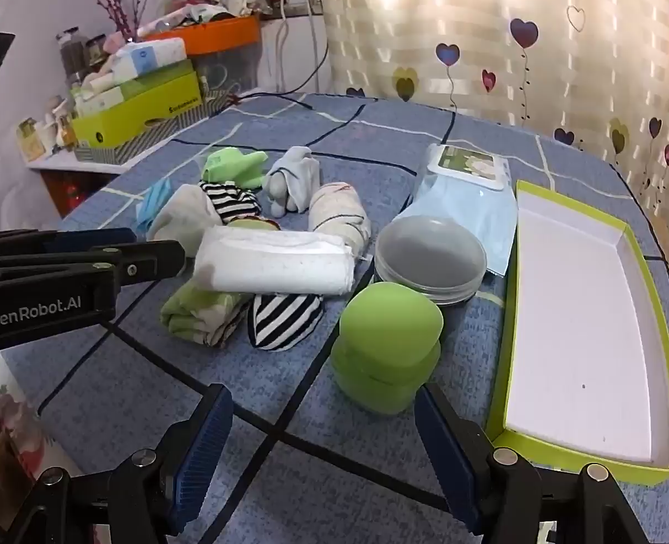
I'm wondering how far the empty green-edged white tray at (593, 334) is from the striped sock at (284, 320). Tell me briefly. I get 24.5 cm.
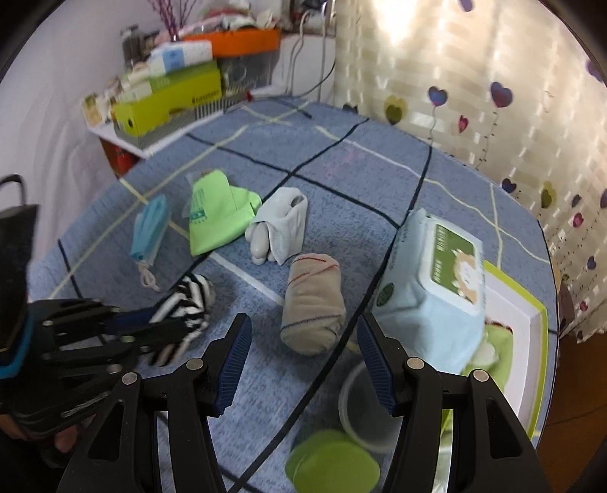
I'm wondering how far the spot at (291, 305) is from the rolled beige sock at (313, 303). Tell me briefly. I get 1.8 cm.
